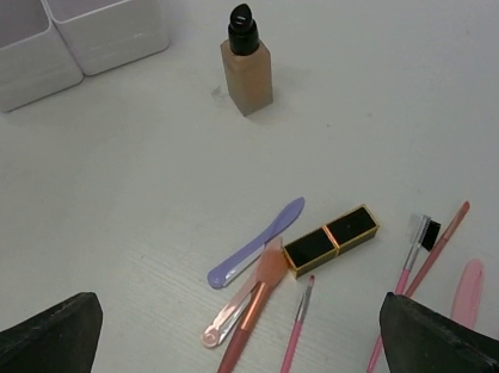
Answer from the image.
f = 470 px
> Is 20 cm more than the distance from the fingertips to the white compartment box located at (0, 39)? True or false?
False
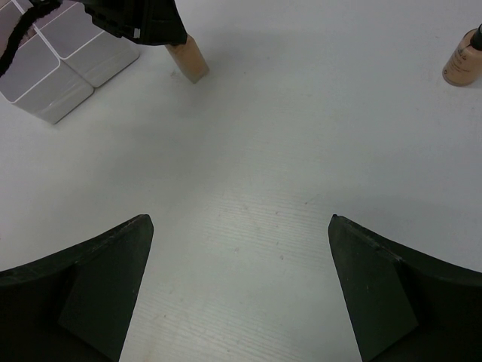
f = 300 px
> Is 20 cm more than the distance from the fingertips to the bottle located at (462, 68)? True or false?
False
